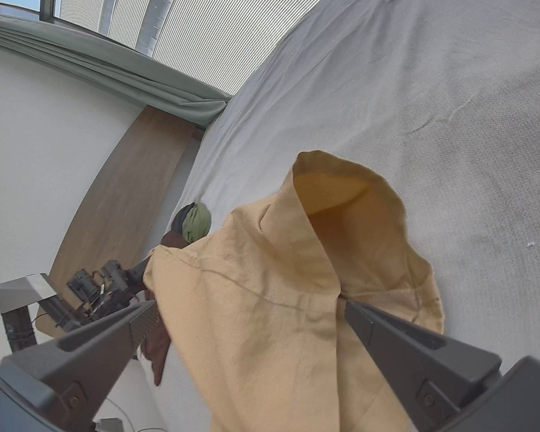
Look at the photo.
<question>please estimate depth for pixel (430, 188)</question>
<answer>Approximately 5 in.</answer>
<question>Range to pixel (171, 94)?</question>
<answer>The depth is 40 in.</answer>
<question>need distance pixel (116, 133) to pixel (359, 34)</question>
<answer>My estimate is 54 in.</answer>
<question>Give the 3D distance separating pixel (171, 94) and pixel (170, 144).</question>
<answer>Best guess: 13 in.</answer>
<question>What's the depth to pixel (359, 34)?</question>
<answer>It's about 10 in away.</answer>
